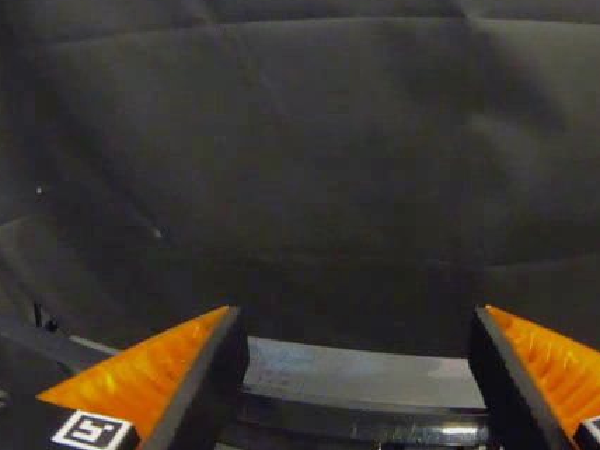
the point at (199, 63) distance from viewpoint: 56.0cm.
Euclidean distance the point at (425, 318) to the point at (506, 435): 66.6cm.
the point at (72, 405) vs the point at (569, 3) nearer: The point at (72, 405).
